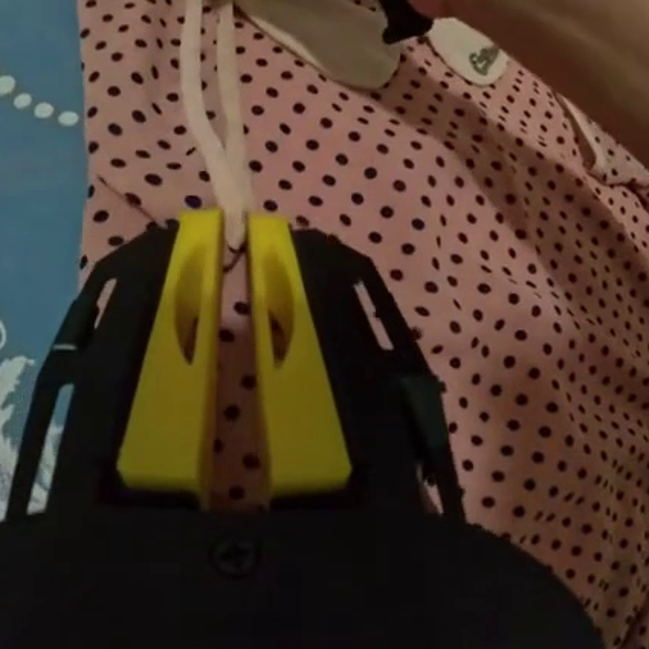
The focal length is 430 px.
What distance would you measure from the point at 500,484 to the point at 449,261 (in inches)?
5.70

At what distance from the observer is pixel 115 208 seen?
20.1 centimetres

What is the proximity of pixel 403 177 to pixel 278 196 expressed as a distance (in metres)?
0.089

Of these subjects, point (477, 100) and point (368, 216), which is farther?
point (477, 100)

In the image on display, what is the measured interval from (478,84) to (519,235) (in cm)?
14.2

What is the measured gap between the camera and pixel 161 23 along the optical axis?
222mm

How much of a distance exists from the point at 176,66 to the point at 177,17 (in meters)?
0.042

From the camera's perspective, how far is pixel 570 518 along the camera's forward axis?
270 mm

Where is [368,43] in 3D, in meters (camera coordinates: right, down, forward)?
(0.044, -0.217, 0.291)

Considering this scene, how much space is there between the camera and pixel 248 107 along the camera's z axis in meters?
0.245

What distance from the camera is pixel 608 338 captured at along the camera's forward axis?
12.16 inches

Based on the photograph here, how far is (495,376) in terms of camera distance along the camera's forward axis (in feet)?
0.876

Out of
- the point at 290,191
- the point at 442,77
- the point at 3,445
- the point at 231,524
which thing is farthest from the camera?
the point at 442,77

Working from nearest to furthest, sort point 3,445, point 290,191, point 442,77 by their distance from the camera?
point 3,445 → point 290,191 → point 442,77

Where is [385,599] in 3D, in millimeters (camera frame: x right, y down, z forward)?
(10, 37, 53)

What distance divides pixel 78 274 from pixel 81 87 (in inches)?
4.95

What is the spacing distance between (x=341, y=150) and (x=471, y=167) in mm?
109

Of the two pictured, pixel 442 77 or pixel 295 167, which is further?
pixel 442 77

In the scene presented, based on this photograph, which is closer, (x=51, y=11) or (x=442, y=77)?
(x=51, y=11)

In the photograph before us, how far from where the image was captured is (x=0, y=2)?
0.624 ft

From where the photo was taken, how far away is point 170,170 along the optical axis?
214 millimetres

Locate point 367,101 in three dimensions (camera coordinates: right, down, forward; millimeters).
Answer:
(36, -158, 281)

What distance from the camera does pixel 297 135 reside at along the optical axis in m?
0.254
